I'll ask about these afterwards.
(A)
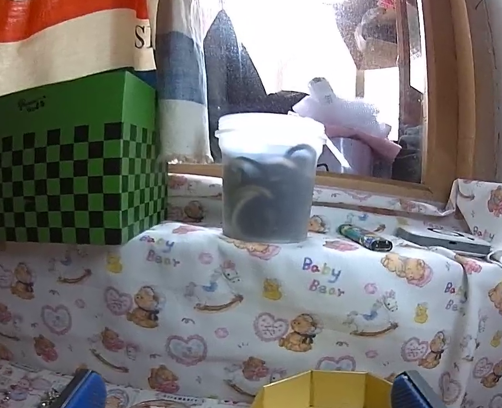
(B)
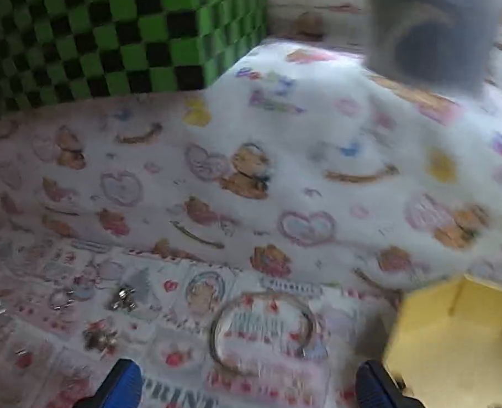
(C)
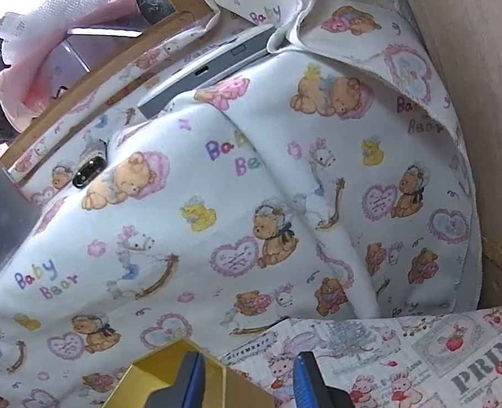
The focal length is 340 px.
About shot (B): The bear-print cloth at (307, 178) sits 0.185 m from the camera.
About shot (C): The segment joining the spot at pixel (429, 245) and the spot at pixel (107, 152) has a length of 0.231 m.
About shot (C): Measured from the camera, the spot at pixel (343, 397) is 0.083 m away.
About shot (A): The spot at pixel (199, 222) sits 0.349 m from the camera.
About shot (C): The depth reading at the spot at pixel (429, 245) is 0.231 m.
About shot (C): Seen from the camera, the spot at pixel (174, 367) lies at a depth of 0.196 m.
